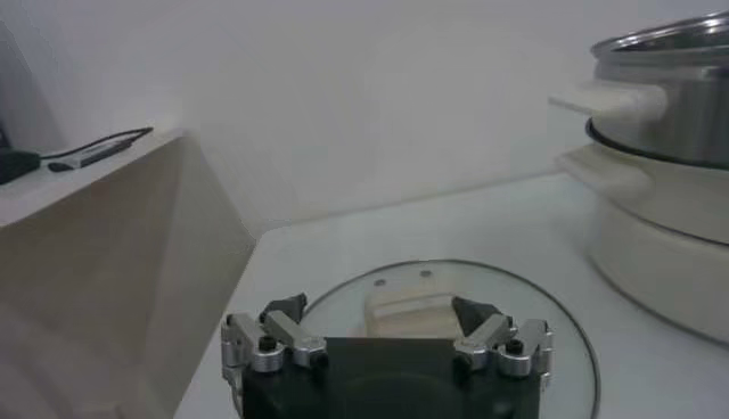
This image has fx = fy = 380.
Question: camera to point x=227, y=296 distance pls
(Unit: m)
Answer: 0.716 metres

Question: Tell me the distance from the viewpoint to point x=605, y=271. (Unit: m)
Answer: 0.368 metres

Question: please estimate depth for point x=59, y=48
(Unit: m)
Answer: 0.535 metres

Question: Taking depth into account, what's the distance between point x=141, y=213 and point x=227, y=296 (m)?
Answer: 0.213 metres

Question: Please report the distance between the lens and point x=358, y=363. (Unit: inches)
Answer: 5.8 inches

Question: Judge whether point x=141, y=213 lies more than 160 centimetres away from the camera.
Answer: No

